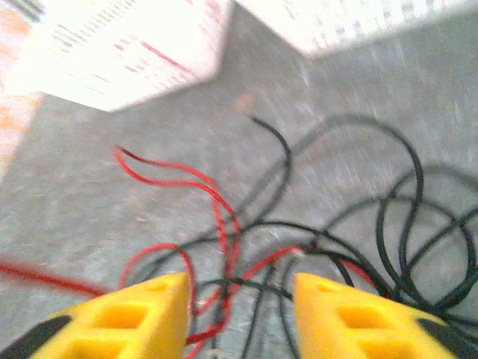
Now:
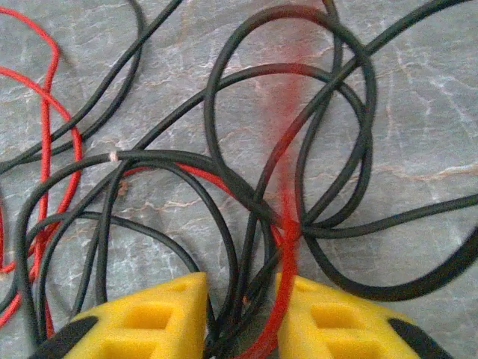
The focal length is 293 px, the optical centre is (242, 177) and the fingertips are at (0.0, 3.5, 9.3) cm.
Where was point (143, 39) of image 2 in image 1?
[287, 161]
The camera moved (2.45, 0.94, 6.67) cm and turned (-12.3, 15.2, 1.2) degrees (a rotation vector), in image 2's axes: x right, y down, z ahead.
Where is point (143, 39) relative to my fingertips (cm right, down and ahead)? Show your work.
Same point in image 1: (287, 161)
Lens distortion: small
Without the rotation = (287, 161) rotated by (12.3, -15.2, -1.2) degrees = (208, 96)
Shift in x = 208 − 143 = 65 px
Pixels from centre = 208 − 242 = -34 px
Depth = (focal length × move right − pixels from centre × move ahead) ÷ shift = (293 × 2.45 − (-34) × 6.67) ÷ 65 = (717.85 − (-226.78)) ÷ 65 = 944.63 ÷ 65 = 14.5 cm
Right of the camera = (x − centre x) × depth ÷ focal length = (143 − 242) × 14.5 ÷ 293 = -4.9 cm
Down from the camera = (y − centre y) × depth ÷ focal length = (39 − 177) × 14.5 ÷ 293 = -6.8 cm
Offset = (right, down, depth) − fingertips = (-4.9, -6.8, 14.5) − (0.0, 3.5, 9.3) = (-4.9, -10.3, 5.2) cm
Between the fingers? no
